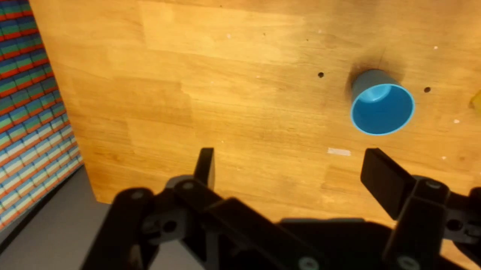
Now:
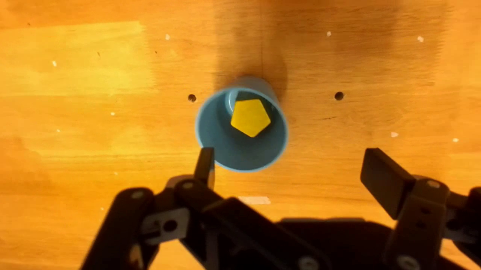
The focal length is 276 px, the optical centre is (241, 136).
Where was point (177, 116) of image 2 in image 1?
[305, 85]
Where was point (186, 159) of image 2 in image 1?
[300, 116]
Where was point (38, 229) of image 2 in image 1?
[167, 150]
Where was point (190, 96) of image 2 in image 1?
[319, 73]
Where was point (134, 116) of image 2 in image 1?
[273, 80]
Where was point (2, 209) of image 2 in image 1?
[144, 131]
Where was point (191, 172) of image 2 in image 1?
[301, 126]
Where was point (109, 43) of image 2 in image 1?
[275, 28]
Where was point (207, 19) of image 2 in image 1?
[352, 24]
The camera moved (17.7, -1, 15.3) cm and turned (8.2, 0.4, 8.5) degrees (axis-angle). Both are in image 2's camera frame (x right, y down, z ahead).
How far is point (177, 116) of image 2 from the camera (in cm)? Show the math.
Match in image 1: (305, 85)
Lens distortion: small
Without the rotation = (305, 85) rotated by (-8.2, -0.4, -8.5) degrees = (297, 116)
Parallax in x = 297 - 177 = 120 px
Pixels from centre = 297 - 241 = 56 px
Depth = (focal length * move right - pixels from centre * move ahead) / parallax = (276 * 17.7 - 56 * 15.3) / 120 = (4885.2 - 856.8) / 120 = 4028.4 / 120 = 33.6 cm
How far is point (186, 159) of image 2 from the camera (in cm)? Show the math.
Match in image 1: (300, 116)
Lens distortion: small
Without the rotation = (300, 116) rotated by (-8.2, -0.4, -8.5) degrees = (297, 147)
Parallax in x = 297 - 186 = 111 px
Pixels from centre = 297 - 241 = 56 px
Depth = (focal length * move right - pixels from centre * move ahead) / parallax = (276 * 17.7 - 56 * 15.3) / 111 = (4885.2 - 856.8) / 111 = 4028.4 / 111 = 36.3 cm
